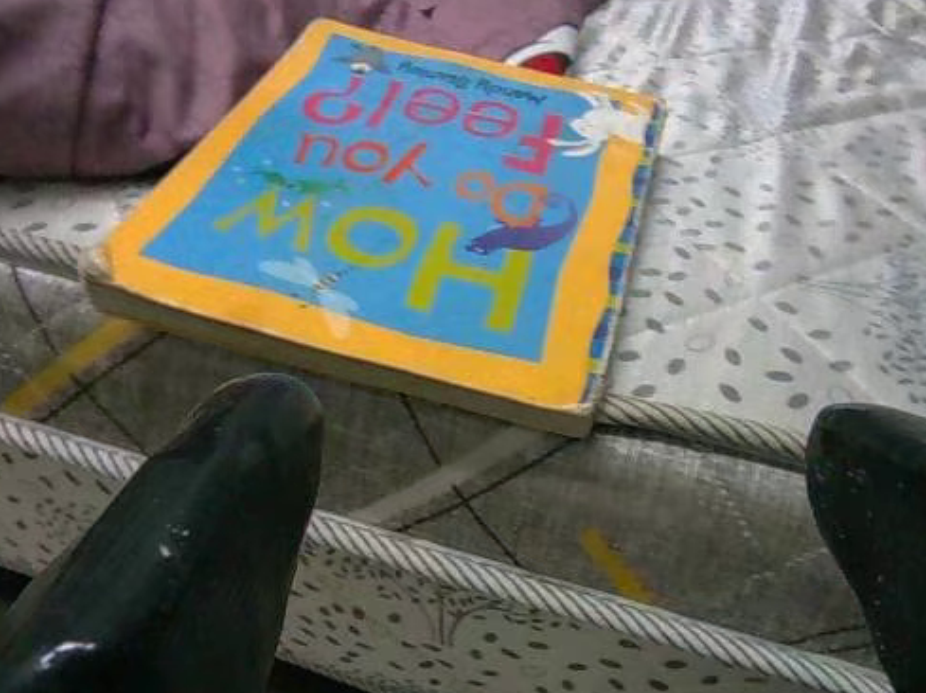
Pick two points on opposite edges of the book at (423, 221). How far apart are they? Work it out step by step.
Real size ~ 16.8 cm
Endpoints: (180, 163), (628, 270)
Apparent size = sqrt((628 - 180)**2 + (270 - 163)**2) = 461 px
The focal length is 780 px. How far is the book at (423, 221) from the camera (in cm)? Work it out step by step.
Distance = focal length * real size / apparent size = 780 * 16.8 / 461 = 28.4 cm
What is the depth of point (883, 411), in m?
0.092
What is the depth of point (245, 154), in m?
0.291
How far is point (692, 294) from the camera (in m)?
0.292
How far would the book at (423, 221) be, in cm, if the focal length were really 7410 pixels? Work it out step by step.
Distance = focal length * real size / apparent size = 7410 * 16.8 / 461 = 270.0 cm
